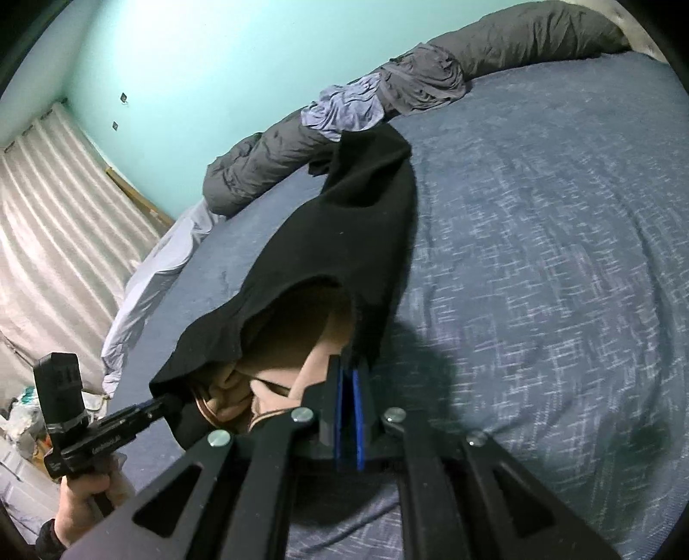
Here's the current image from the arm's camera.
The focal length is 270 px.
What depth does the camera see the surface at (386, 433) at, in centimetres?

7.4 centimetres

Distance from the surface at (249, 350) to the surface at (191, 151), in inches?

64.1 inches

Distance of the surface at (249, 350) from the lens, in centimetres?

19.8 centimetres

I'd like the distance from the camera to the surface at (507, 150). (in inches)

9.7 inches

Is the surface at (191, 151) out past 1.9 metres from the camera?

No

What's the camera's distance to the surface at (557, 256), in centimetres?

14.3 centimetres

